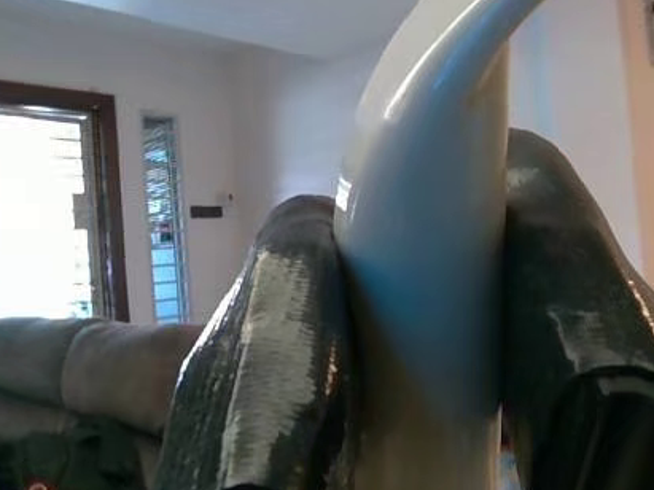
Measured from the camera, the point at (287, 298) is 6.3 cm away.
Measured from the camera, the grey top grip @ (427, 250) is 6.9 cm away.
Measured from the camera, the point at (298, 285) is 6.5 cm away.
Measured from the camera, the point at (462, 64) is 6.2 cm away.
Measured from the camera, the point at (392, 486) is 8.6 cm away.
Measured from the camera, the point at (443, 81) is 6.2 cm away.
